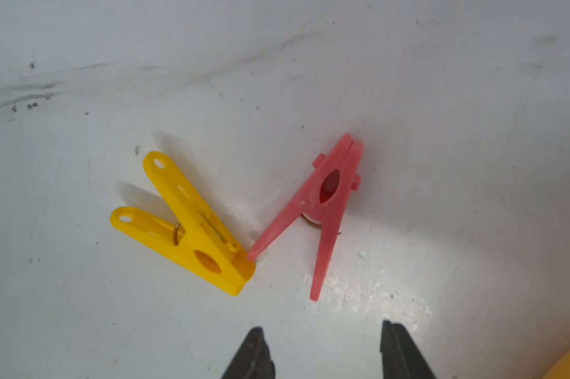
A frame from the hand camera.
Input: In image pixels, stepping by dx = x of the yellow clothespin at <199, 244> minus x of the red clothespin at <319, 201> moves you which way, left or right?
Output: left
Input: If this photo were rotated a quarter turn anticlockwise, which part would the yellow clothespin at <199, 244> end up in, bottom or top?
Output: bottom
